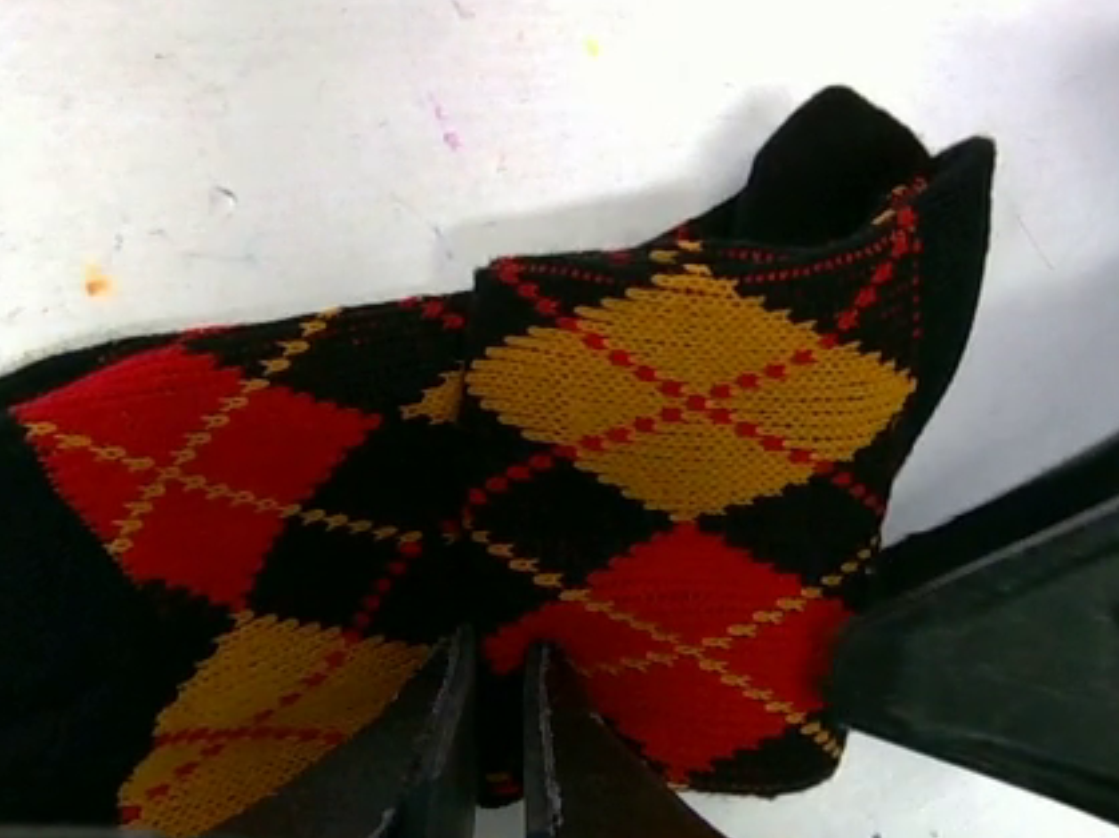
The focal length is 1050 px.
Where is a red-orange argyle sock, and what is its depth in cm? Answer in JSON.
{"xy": [695, 409], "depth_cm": 13.1}
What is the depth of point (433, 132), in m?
0.161
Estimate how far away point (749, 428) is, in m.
0.131
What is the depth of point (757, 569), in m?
0.137
